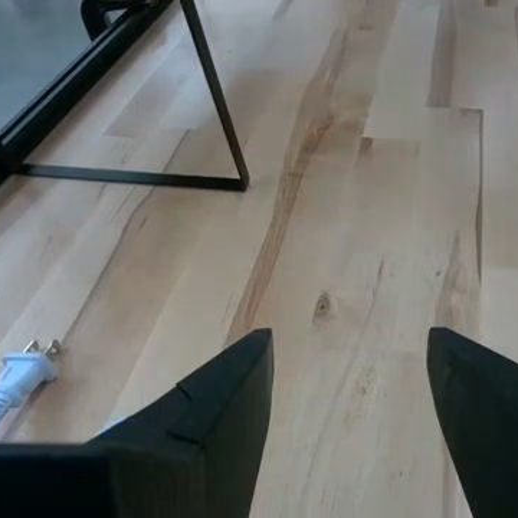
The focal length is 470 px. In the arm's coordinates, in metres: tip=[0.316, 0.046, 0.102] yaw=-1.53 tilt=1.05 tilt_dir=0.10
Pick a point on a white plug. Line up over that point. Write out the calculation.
White plug: pixel (29, 369)
Going straight down, the gripper lands at: (365, 483)
Gap right in the picture ~ -0.164 m
Gap up in the picture ~ 0.053 m
Picture right, in the arm's axes = (cos(yaw), sin(yaw)) = (cos(-1.53), sin(-1.53)) = (0.041, -0.999)
Picture up, in the arm's axes = (-sin(yaw), cos(yaw)) = (0.999, 0.041)
Move = gap right * picture right + gap up * picture up = -0.164 * (0.041, -0.999) + 0.053 * (0.999, 0.041) = (0.046, 0.166) m
Target = tip + move = (0.316, 0.046) + (0.046, 0.166) = (0.362, 0.212) m
Length of the move = sqrt(0.046**2 + 0.166**2) = 0.172 m
Lined up already (within 0.02 m)? 0.172 >= 0.02, so no
